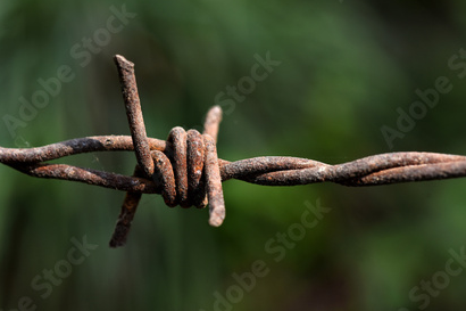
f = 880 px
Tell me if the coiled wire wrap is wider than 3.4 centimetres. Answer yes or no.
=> no
